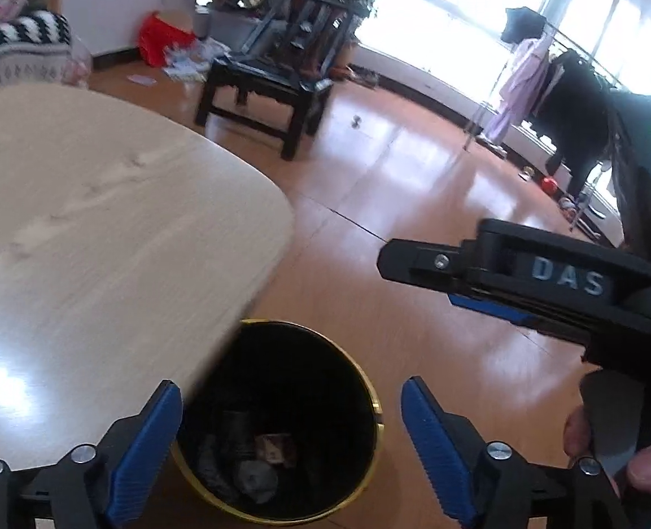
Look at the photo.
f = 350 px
The range from the camera to the point at (x=397, y=499) is 543 mm.
Straight-line distance, the point at (x=170, y=29) to the point at (x=492, y=327): 2144 mm.
The direct distance between the point at (x=397, y=499) and the point at (x=260, y=254) works out to 582 mm.
Between the point at (x=427, y=26) and the point at (x=170, y=29), the one lying at greater depth is the point at (x=427, y=26).
The point at (x=157, y=7) lies at a distance from the point at (x=227, y=486) of about 2343 mm.
